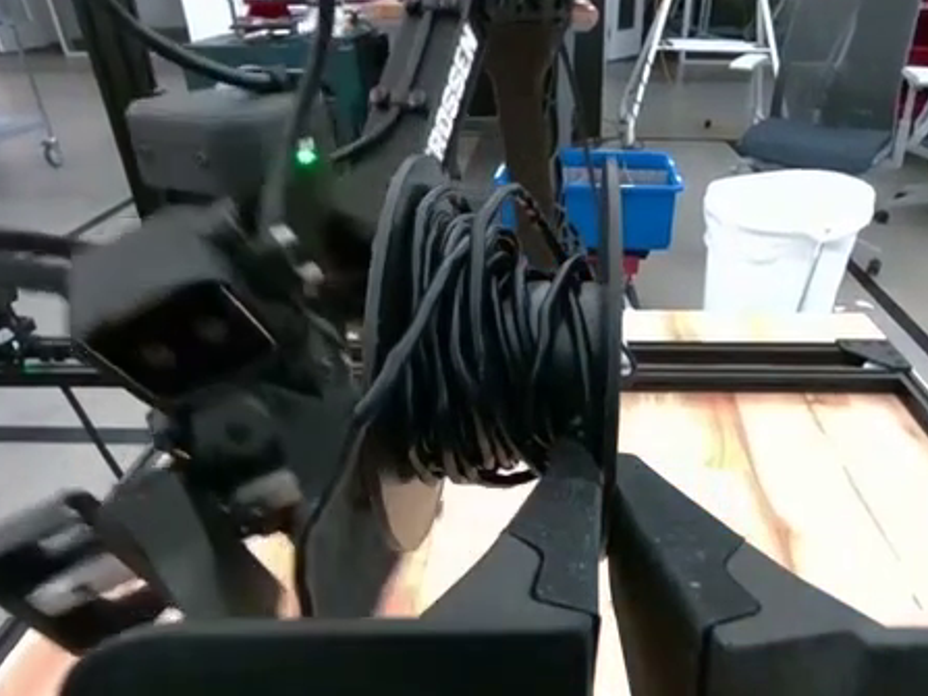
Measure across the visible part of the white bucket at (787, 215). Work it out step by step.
True span ≈ 38.8 cm
Edge pixels: (706, 242), (854, 242)
Span in the image = 854 - 706 = 148 px
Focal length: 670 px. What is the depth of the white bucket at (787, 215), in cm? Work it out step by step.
Distance = focal length × true span / span in the image = 670 × 38.8 / 148 = 175.6 cm
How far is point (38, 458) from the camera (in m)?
1.759
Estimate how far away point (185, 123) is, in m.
0.232
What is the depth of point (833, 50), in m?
2.672
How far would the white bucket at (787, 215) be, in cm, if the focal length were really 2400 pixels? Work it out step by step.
Distance = focal length × true span / span in the image = 2400 × 38.8 / 148 = 629.2 cm
